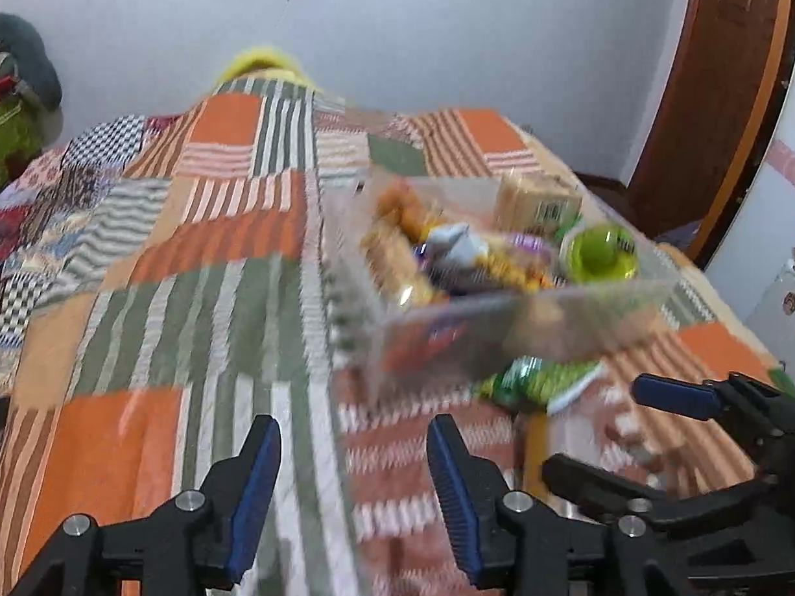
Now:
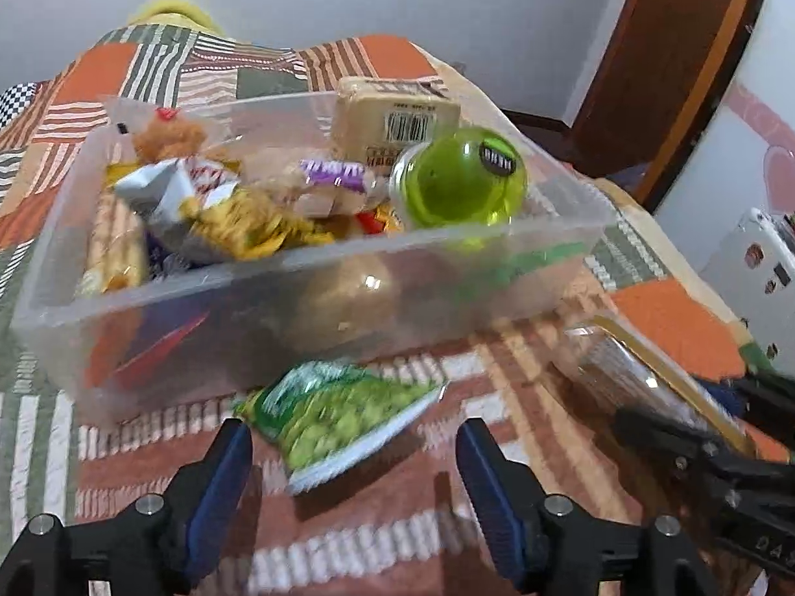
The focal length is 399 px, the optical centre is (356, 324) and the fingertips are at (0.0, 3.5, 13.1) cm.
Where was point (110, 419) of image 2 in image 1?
[377, 397]
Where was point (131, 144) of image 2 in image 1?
[369, 201]
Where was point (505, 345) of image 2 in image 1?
[616, 360]
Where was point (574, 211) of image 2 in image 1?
[650, 272]
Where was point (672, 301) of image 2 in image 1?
[719, 338]
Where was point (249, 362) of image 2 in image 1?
[475, 360]
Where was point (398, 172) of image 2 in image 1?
[565, 246]
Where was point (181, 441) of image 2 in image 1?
[435, 411]
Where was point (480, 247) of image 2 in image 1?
[605, 296]
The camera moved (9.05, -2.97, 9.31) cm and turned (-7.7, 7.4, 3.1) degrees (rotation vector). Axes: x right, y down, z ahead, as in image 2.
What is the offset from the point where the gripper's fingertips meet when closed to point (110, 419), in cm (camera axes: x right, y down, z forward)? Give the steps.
Same point in image 1: (377, 397)
Lens distortion: too large to triangulate
Depth ≈ 14.6 cm
Right of the camera ≈ -10.7 cm
Down from the camera ≈ 4.1 cm
From the fingertips = (right, down, depth) - fingertips = (-10.7, 4.1, 14.6) - (0.0, 3.5, 13.1) = (-10.7, 0.6, 1.5) cm
Would the fingertips close on that exact spot? no
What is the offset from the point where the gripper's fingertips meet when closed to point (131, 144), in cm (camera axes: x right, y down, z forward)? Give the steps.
Same point in image 1: (369, 201)
Lens distortion: too large to triangulate
Depth ≈ 17.3 cm
Right of the camera ≈ -12.0 cm
Down from the camera ≈ -9.6 cm
From the fingertips = (right, down, depth) - fingertips = (-12.0, -9.6, 17.3) - (0.0, 3.5, 13.1) = (-12.0, -13.1, 4.2) cm
Would the fingertips close on that exact spot? no
